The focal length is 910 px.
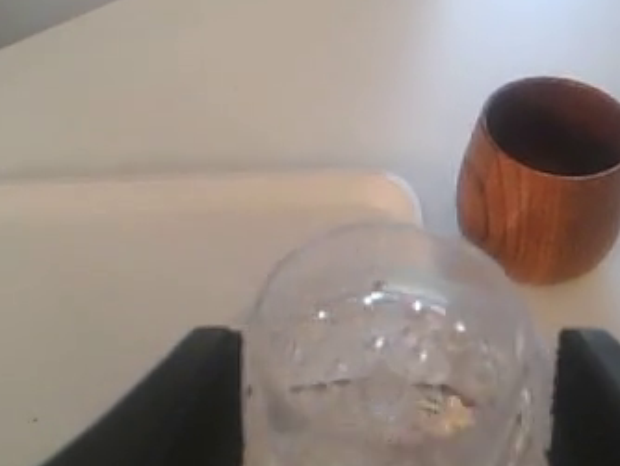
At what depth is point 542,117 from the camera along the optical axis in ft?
1.33

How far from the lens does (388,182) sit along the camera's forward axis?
0.45 metres

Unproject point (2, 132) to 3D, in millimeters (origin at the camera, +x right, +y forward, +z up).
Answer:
(-159, 489, 53)

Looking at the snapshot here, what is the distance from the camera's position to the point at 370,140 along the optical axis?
1.589 ft

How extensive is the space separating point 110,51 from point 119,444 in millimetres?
474

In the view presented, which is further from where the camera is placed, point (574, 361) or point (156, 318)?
point (156, 318)

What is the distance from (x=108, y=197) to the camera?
447mm

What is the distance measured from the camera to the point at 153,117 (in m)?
0.50

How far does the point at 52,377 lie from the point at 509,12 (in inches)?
13.81

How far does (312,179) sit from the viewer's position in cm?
45.2

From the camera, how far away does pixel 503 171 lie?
36.6 centimetres

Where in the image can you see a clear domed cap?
(390, 381)

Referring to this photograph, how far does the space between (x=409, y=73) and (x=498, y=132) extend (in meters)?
0.14

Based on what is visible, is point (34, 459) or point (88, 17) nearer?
point (34, 459)

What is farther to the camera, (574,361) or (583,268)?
(583,268)

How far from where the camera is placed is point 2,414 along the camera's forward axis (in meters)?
0.38

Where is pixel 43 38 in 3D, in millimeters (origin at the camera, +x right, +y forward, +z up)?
(-156, 543, 115)

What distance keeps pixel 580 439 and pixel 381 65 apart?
0.44 meters
